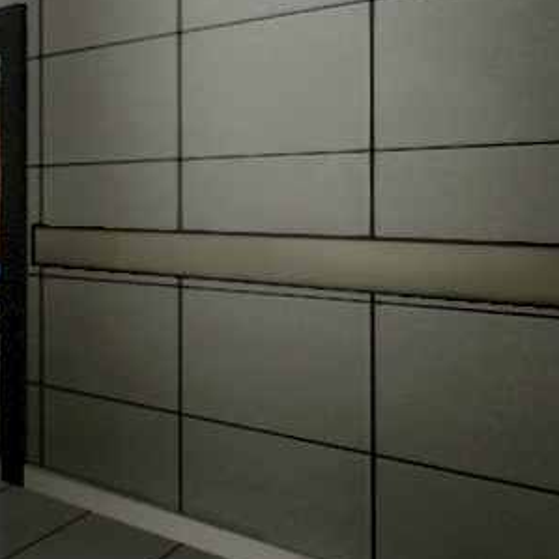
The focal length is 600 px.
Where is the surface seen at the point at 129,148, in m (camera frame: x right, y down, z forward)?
(-0.60, -0.55, 2.45)

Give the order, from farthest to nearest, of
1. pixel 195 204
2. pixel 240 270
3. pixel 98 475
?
pixel 98 475 → pixel 195 204 → pixel 240 270

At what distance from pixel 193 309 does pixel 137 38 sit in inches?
43.6

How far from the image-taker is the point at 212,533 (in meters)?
2.40

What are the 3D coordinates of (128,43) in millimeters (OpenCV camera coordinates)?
(-611, -969, 2395)

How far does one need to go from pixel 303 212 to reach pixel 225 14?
801 millimetres

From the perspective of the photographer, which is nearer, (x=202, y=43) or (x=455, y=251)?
(x=455, y=251)

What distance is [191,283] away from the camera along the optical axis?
2.35 metres

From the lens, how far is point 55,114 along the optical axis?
2.68m

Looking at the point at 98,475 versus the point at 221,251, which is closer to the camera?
the point at 221,251

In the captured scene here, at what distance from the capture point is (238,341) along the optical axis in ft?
7.40

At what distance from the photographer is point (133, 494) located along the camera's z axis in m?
2.64

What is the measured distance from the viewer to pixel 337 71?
1.90 m

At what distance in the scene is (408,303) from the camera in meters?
1.87

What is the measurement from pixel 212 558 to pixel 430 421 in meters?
1.03

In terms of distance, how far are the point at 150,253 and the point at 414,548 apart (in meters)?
1.38

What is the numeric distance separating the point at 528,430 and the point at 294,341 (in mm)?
798

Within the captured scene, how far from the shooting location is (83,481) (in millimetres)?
2795

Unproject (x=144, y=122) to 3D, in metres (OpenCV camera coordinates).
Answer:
(-0.53, -0.64, 2.39)

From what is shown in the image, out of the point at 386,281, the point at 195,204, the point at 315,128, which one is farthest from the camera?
the point at 195,204

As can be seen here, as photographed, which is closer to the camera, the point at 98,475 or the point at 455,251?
the point at 455,251

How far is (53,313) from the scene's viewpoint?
2809 millimetres

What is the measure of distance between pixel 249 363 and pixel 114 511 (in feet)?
3.11
